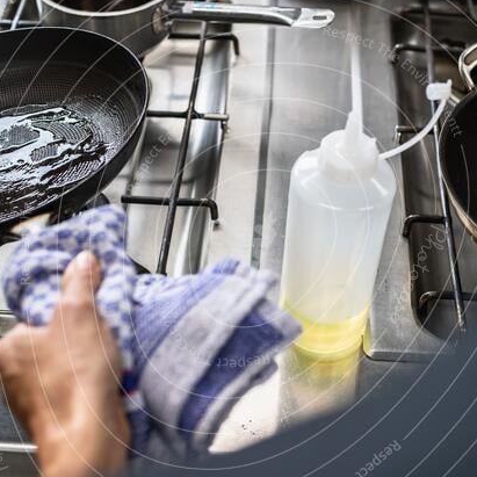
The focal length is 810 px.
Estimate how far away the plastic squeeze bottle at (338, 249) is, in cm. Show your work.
Edge pixels: (359, 108), (304, 353)
Physical size ≈ 13.4 cm
Size in pixels = √((359 − 304)² + (353 − 108)²) = 251 px
Depth = focal length × physical size / size in pixels = 810 × 13.4 / 251 = 43.2 cm
